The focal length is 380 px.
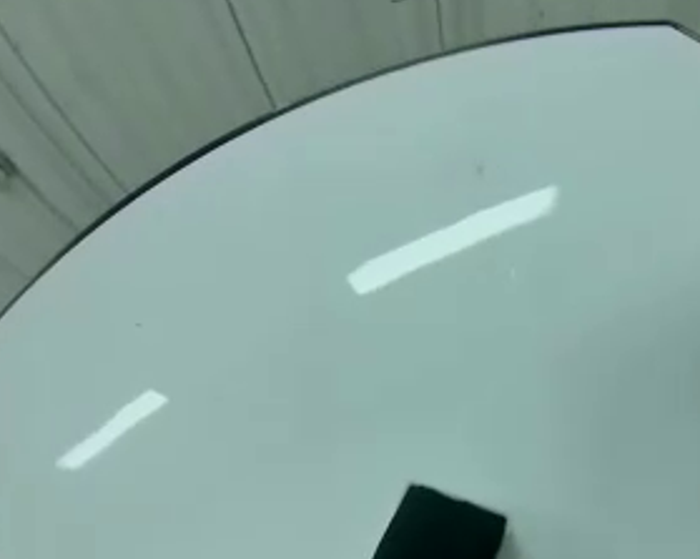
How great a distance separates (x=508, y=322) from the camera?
20.6cm

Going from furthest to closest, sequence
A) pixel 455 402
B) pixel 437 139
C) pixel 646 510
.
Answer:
pixel 437 139 > pixel 455 402 > pixel 646 510

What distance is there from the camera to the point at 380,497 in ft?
0.572

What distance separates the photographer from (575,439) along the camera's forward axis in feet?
0.498

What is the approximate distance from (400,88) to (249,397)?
332 millimetres

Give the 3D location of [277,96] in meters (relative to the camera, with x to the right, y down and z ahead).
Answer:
(-0.268, -0.625, 1.384)

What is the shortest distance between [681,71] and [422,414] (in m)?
0.452

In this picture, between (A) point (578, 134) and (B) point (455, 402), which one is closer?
(B) point (455, 402)

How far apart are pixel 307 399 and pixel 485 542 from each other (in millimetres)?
132

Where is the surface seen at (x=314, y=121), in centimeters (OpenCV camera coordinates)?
(-4.1, -16.1, 41.5)

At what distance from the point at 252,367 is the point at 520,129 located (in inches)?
11.06

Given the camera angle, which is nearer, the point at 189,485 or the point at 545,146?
the point at 189,485

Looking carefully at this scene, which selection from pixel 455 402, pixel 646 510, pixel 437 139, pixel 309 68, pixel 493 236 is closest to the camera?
pixel 646 510

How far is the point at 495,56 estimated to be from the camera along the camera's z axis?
39.8 centimetres

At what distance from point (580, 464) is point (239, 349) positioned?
0.228 metres

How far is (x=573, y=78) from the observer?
338 millimetres

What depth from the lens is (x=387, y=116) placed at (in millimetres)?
377

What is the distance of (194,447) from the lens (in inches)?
9.41

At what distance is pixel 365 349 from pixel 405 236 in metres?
0.089

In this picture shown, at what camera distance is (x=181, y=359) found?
288 millimetres

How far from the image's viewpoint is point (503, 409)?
0.177 m

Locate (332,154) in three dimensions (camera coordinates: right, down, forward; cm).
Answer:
(-1.9, -11.3, 36.7)

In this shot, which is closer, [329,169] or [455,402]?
[455,402]
